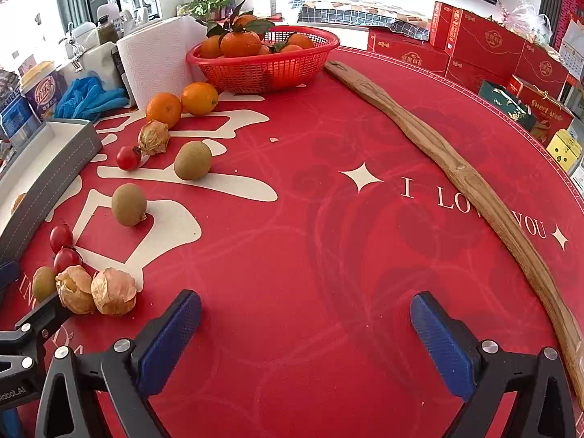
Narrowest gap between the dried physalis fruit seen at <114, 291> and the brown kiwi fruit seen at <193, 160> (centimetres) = 7.3
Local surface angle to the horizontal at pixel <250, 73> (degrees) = 65
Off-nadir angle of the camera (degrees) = 36
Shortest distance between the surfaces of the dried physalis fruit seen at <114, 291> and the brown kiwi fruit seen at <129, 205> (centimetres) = 4.1
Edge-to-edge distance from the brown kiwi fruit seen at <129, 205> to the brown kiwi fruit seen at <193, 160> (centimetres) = 2.6
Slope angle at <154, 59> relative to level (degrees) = 89
